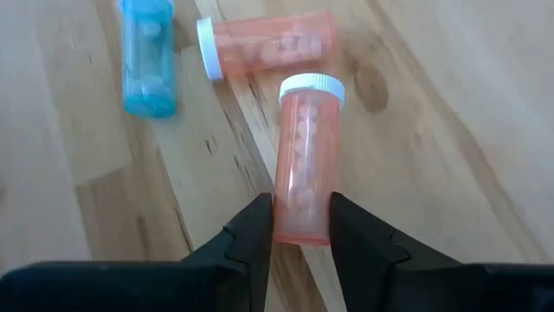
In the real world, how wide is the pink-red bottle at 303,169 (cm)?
About 2.3 cm, judging by the image.
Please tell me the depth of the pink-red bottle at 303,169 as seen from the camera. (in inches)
Close to 4.1 in.
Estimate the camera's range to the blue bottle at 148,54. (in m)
Close to 0.134 m.
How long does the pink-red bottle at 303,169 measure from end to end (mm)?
That's around 66 mm.
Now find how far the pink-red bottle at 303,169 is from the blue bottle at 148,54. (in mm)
Estimated: 95 mm.
